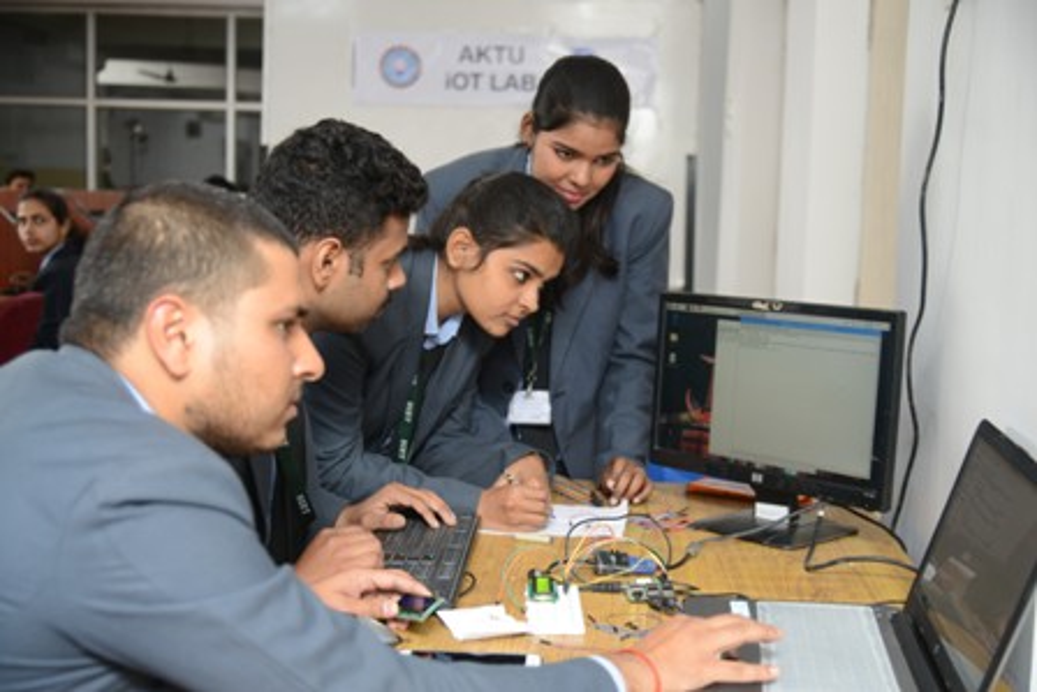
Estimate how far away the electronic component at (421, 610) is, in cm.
149.0
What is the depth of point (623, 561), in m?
1.78
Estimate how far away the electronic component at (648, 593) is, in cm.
165.2
